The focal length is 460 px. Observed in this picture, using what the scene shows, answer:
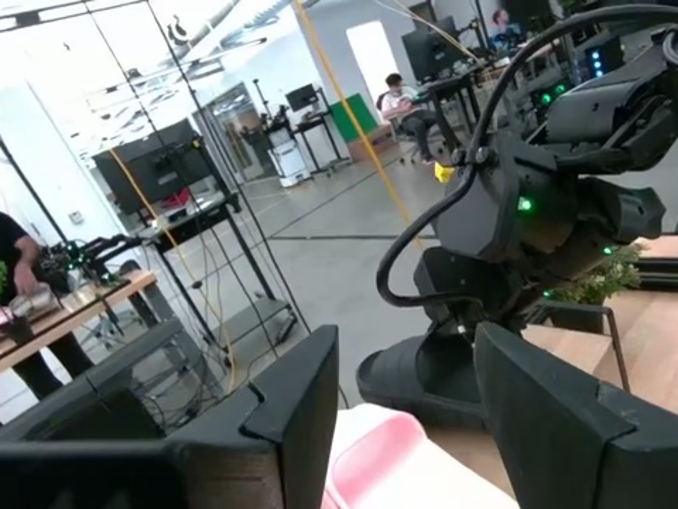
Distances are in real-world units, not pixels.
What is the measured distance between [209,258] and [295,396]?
10.494ft

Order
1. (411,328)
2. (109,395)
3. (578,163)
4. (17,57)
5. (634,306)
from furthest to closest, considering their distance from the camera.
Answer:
(17,57)
(411,328)
(109,395)
(634,306)
(578,163)

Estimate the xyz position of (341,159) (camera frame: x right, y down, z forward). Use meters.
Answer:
(0.036, -1.300, 6.276)

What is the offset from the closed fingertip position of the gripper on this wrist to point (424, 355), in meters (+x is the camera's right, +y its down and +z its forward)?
(0.070, 0.081, 0.343)

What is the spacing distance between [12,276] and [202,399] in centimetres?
116.5

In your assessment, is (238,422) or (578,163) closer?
(238,422)

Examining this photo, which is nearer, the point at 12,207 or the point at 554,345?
the point at 554,345

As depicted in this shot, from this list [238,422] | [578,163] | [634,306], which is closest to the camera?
[238,422]

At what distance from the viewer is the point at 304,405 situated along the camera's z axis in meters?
0.070

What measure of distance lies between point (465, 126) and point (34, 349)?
4169 mm

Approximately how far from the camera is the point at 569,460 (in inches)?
2.48

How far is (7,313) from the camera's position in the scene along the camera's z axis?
2274mm

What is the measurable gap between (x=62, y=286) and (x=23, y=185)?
0.669m

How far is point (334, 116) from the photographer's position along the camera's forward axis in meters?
6.015

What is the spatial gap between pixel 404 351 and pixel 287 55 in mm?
5766

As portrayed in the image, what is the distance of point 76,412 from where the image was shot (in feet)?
6.919

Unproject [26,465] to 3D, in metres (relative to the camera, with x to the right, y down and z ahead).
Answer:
(-0.024, 0.016, 0.036)

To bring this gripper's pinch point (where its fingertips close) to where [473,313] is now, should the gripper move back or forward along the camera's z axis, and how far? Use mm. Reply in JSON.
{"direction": "forward", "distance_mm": 232}

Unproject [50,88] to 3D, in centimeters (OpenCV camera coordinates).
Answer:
(-182.5, -105.0, 296.8)

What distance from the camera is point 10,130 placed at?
278.6 centimetres

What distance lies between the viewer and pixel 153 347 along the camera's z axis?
2.531 metres

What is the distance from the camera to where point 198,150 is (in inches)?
108.57

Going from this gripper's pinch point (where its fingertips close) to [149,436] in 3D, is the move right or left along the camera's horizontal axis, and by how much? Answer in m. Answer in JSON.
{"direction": "left", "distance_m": 0.942}

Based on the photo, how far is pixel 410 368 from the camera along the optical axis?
44.1cm

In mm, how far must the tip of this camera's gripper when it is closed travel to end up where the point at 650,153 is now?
258

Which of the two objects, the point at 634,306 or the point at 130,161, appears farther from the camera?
the point at 130,161

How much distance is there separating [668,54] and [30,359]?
2937 millimetres
